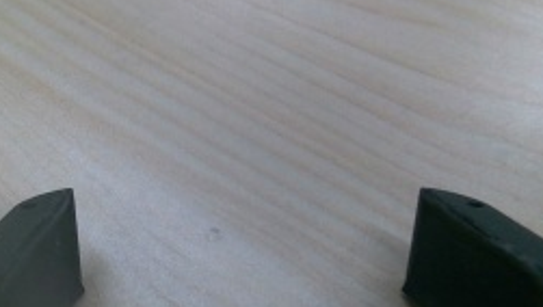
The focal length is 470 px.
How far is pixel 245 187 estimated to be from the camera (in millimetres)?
116

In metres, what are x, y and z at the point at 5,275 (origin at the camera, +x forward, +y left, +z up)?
(0.057, 0.035, -0.016)

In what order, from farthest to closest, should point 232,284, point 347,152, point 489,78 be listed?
point 489,78
point 347,152
point 232,284

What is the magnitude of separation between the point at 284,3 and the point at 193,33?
0.104ft

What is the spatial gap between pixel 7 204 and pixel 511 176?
0.125 m

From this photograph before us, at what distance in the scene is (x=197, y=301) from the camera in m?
0.098

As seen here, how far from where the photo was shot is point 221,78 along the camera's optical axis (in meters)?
0.135

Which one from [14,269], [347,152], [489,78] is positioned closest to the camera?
[14,269]

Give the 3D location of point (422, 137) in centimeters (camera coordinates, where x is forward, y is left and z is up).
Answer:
(13.1, -3.9, 0.4)

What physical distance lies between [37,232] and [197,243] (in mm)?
43

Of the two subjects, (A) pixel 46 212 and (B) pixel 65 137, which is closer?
(A) pixel 46 212

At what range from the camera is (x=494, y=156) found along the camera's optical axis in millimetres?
130

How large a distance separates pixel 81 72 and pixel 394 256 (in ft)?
0.318

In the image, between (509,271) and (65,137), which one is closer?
(509,271)

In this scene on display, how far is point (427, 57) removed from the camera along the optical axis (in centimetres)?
14.8

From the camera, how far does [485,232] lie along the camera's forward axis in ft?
0.253

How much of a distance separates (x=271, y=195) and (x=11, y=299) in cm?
6.8

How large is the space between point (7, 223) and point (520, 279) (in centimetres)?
7.7

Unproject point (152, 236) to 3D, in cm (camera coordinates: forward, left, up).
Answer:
(10.5, 2.8, -1.9)

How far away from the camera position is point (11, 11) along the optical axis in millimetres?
141

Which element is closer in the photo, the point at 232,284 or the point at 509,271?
the point at 509,271

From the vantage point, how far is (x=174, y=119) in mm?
125

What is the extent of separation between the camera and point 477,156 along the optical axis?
129 millimetres
